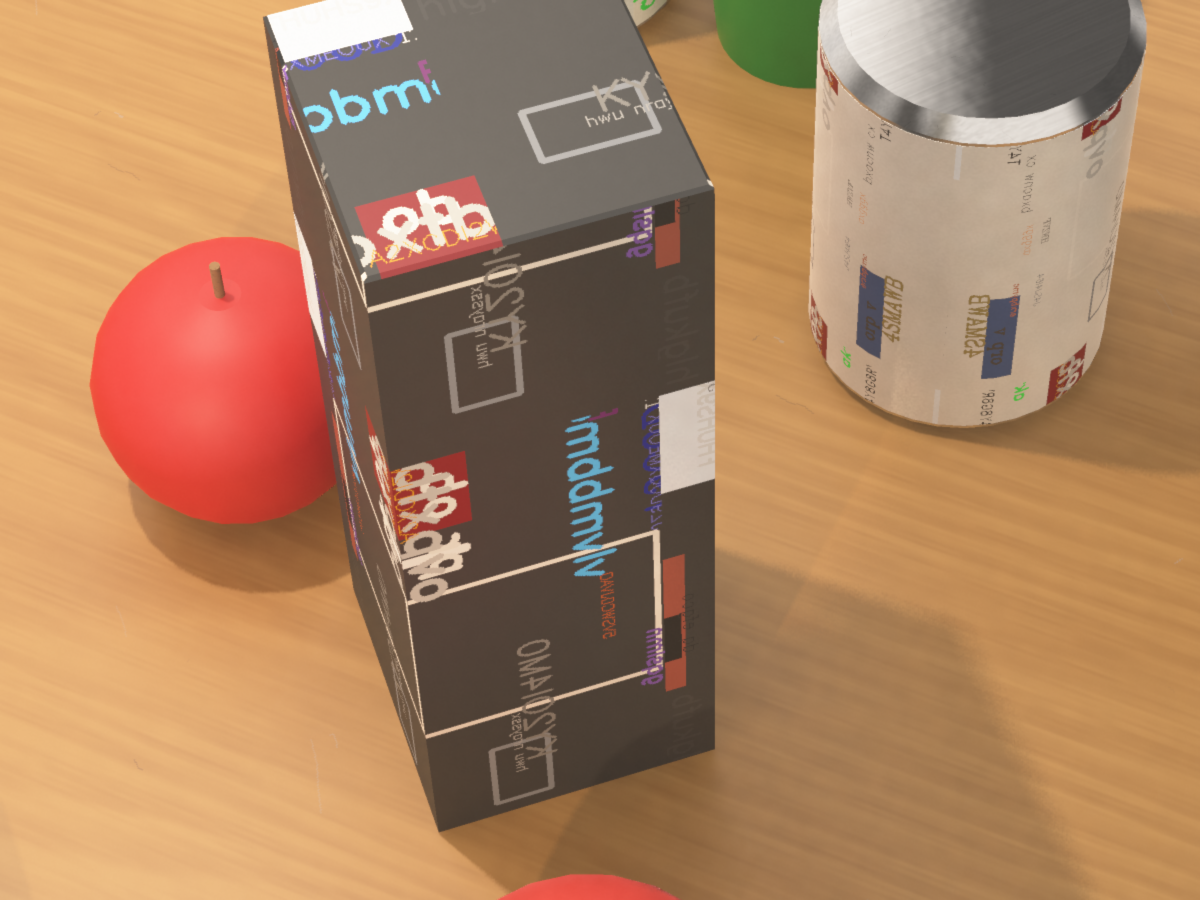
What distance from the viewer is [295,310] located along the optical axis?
0.739 meters

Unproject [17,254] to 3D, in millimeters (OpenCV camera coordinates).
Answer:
(-152, -51, 832)

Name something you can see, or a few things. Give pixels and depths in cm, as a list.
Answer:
- can (969,198): 71.7 cm

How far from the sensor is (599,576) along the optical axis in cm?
66.4

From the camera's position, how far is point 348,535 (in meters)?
0.737

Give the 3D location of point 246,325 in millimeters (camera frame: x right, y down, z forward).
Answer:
(-81, -29, 734)

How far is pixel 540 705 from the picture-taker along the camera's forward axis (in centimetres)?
69.5

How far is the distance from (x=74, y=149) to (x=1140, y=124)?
0.284 m

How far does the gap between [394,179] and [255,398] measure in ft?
0.517

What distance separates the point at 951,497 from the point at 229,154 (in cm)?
21.8

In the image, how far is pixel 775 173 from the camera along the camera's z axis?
2.760 ft

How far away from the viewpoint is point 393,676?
28.51 inches

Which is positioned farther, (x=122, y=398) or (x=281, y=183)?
(x=281, y=183)

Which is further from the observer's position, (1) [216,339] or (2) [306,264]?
(1) [216,339]

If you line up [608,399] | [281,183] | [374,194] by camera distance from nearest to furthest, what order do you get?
[374,194] < [608,399] < [281,183]

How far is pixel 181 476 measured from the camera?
0.740 meters

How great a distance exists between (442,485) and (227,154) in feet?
0.832

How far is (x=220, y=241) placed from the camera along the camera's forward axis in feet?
2.477
